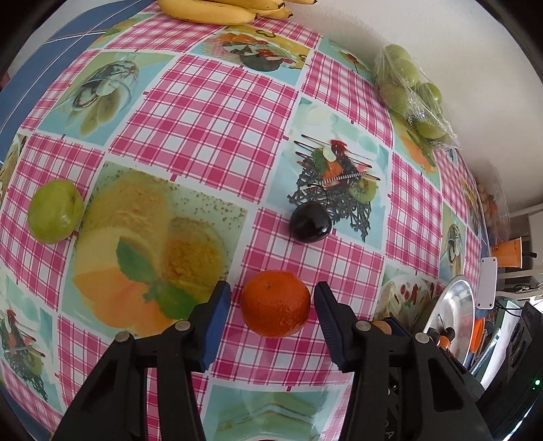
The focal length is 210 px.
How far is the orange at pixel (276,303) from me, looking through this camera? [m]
0.103
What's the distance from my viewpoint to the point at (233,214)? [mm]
135
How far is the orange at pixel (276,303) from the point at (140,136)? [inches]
5.8
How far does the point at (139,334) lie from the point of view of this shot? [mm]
104
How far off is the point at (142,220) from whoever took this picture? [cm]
11.5
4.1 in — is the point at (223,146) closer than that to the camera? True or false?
false
